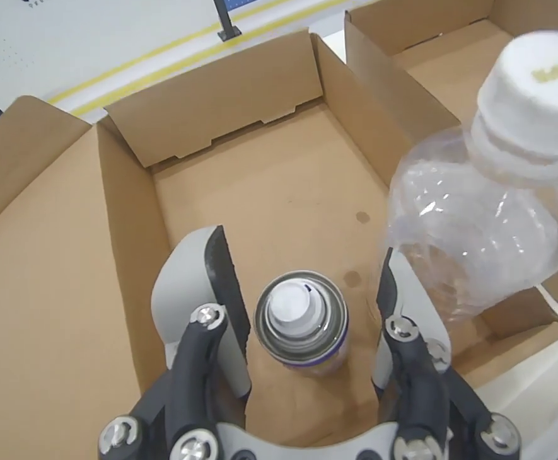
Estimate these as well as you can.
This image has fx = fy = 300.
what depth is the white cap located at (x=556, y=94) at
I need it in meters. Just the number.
0.053
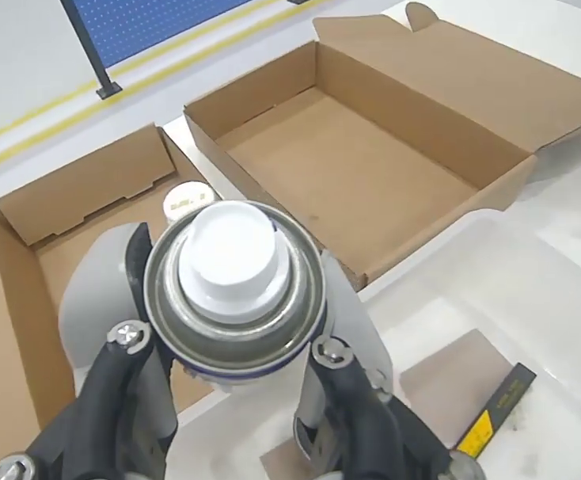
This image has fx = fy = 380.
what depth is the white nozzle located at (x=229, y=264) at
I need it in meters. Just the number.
0.092
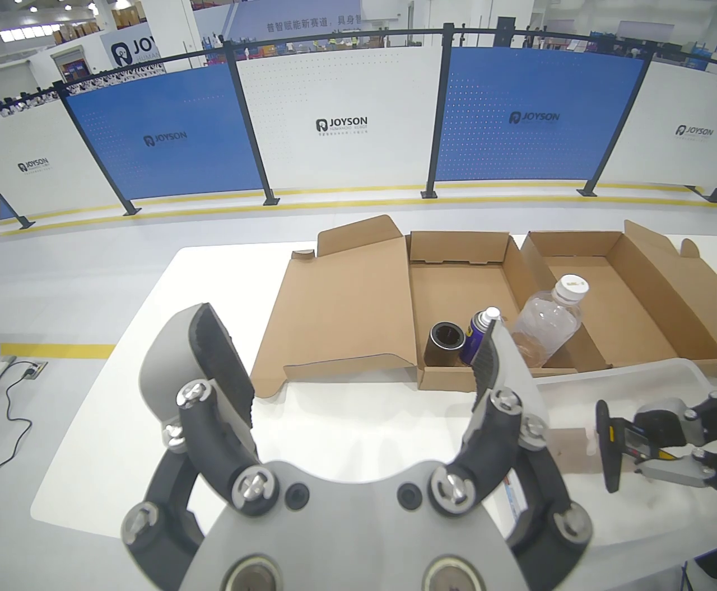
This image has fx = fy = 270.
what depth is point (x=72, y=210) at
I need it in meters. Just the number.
2.705
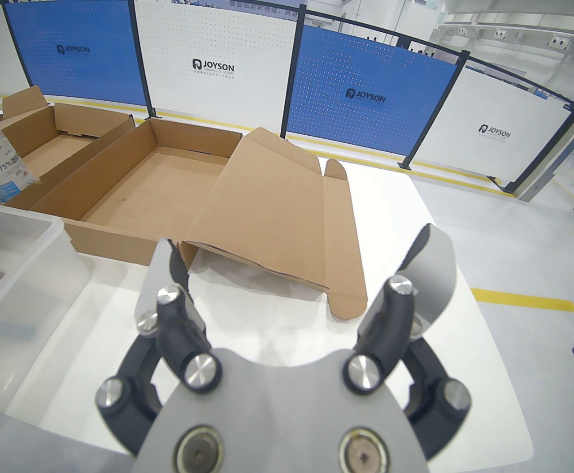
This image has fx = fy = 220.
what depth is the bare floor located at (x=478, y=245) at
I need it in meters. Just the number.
1.702
